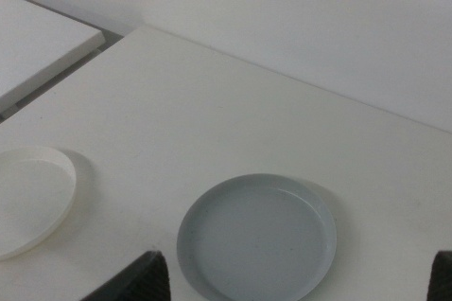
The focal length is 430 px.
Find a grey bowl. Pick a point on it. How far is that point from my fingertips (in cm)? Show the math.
Where the fingertips would meet: at (300, 283), depth ≈ 11.9 cm
Grey bowl: at (258, 240), depth ≈ 51.5 cm
Ahead = object depth - fingertip depth = 51.5 - 11.9 = 39.6 cm
Right of the fingertips ≈ -2.8 cm
Down from the fingertips ≈ 5.4 cm
Total distance = sqrt(ahead^2 + right^2 + down^2) = sqrt(39.6^2 + (-2.8)^2 + 5.4^2) = 40.1 cm
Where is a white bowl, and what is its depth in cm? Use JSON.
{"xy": [16, 201], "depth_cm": 58.1}
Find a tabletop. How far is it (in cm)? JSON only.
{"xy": [427, 218], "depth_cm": 53.1}
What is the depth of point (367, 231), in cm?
52.1
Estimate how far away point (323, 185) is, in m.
0.563
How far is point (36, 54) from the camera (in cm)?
79.6
